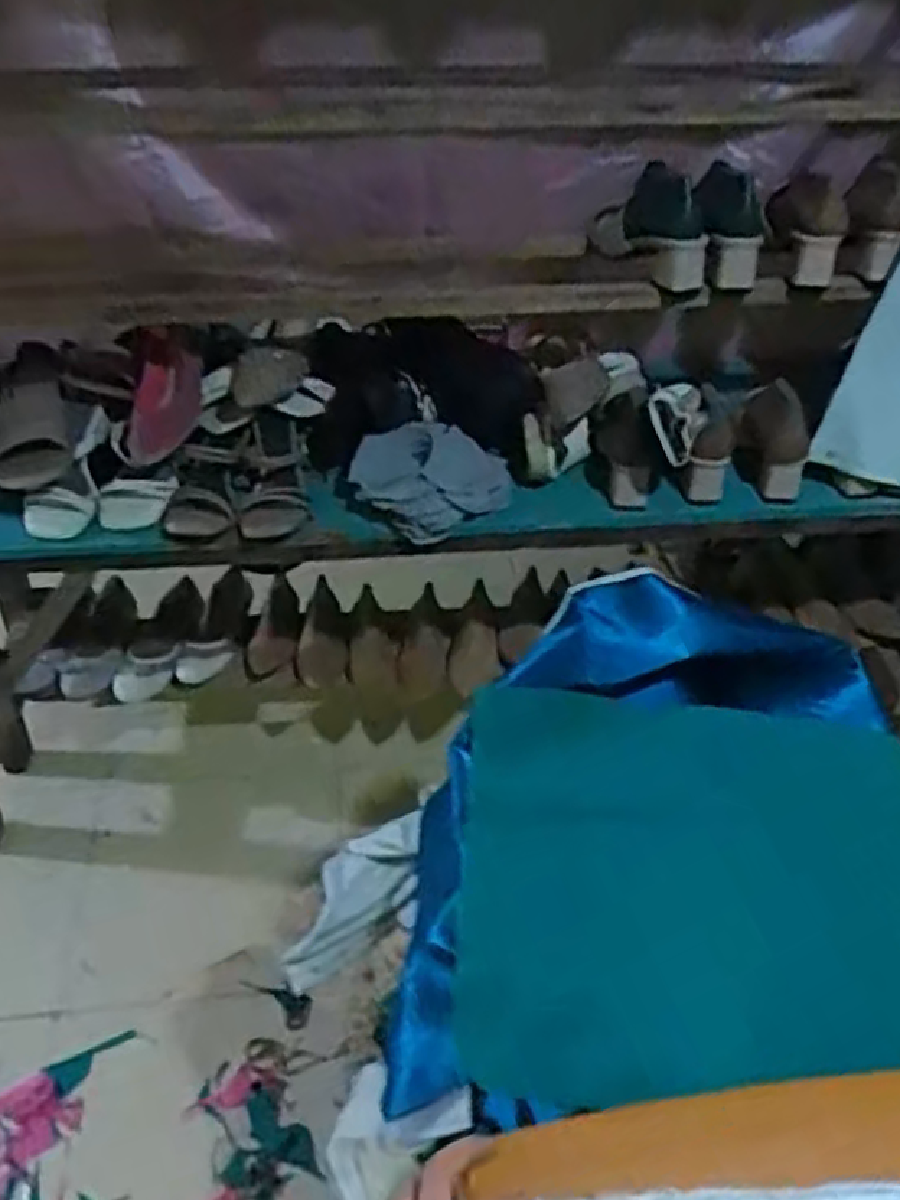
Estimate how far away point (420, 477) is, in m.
1.181
